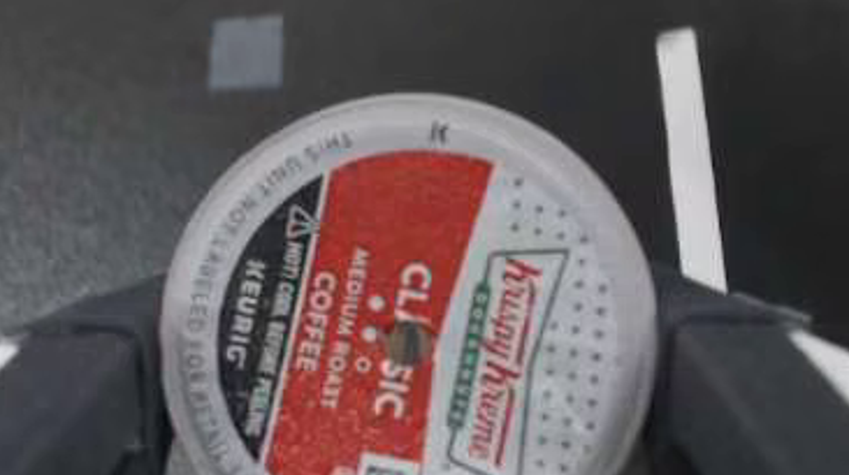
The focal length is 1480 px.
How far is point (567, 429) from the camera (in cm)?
11.0
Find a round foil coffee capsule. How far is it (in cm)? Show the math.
Pixel: (411, 302)
Opposite edges: (163, 342), (655, 342)
Apparent size = 655 - 163 = 492 px
True size ≈ 3.7 cm
Depth = focal length × true size / apparent size = 1480 × 3.7 / 492 = 11.1 cm
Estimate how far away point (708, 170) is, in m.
0.323
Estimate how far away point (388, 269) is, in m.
0.112
